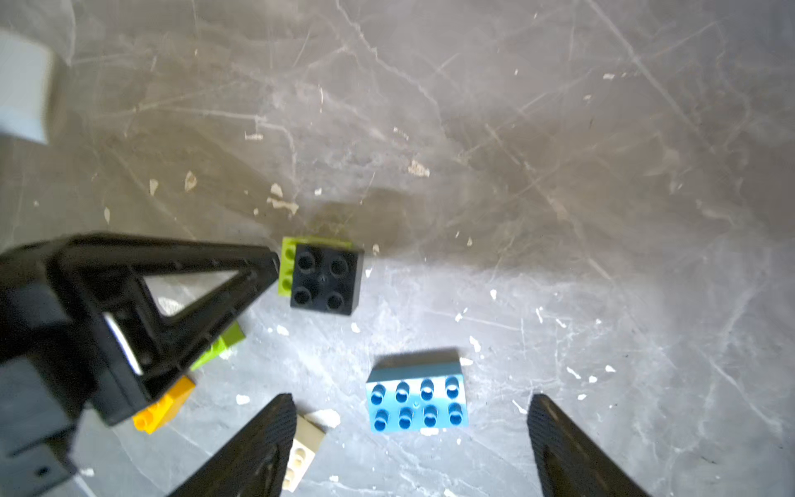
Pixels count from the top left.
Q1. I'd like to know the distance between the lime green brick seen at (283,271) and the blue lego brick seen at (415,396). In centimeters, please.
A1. 11 centimeters

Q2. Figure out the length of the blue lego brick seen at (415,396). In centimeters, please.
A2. 6 centimeters

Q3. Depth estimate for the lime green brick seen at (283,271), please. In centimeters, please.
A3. 17 centimeters

